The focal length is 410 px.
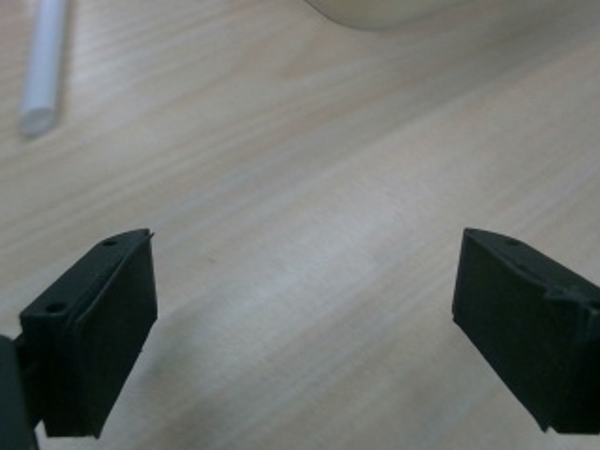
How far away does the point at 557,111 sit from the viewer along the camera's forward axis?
0.18 m

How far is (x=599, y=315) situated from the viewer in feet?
0.21

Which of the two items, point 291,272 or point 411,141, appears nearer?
point 291,272

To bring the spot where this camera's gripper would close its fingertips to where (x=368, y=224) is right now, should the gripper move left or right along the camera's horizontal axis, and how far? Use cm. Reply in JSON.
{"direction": "right", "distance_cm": 2.0}

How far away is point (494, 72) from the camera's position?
189 mm

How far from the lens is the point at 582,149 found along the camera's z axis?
0.17 meters

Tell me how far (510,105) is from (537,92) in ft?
0.06

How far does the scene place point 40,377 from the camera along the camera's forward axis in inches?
2.40

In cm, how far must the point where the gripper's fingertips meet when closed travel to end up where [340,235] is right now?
2.5

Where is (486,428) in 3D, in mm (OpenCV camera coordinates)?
(50, 54, 111)

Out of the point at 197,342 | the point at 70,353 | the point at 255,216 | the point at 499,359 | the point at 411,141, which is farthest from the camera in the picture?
the point at 411,141

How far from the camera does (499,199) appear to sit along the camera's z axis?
0.15 meters

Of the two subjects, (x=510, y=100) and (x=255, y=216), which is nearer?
(x=255, y=216)

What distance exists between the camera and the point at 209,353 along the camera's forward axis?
0.11 metres

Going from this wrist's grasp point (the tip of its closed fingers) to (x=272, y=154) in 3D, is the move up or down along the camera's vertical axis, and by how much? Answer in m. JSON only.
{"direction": "up", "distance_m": 0.034}

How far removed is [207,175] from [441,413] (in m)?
0.10

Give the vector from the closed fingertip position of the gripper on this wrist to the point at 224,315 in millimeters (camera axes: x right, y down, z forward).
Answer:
(-25, 19, 5)

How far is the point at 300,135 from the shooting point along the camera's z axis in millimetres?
157

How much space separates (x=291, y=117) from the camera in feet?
0.53

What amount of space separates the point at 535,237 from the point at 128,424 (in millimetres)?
140

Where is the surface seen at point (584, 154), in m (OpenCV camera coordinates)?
(0.113, -0.028, 0.168)

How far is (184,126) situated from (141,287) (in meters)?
0.09

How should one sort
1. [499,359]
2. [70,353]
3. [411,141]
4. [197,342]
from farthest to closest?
[411,141] > [197,342] > [499,359] > [70,353]

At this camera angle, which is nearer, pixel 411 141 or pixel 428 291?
pixel 428 291

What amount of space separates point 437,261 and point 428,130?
5.8cm

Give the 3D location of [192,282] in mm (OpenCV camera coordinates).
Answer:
(-33, 17, 123)
